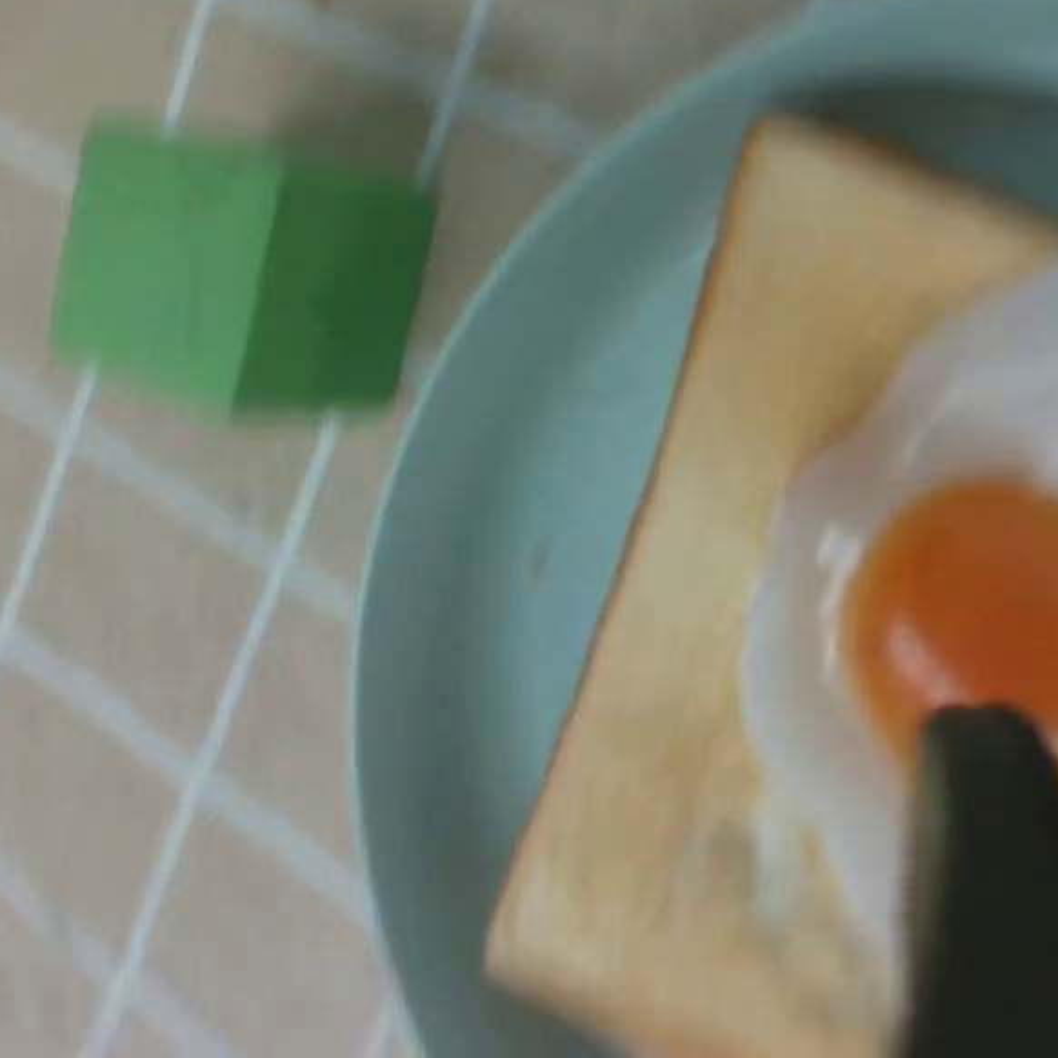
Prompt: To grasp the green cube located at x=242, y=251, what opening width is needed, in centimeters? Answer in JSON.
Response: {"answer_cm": 4.8}

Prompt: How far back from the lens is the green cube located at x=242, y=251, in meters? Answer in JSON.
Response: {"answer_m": 0.210}

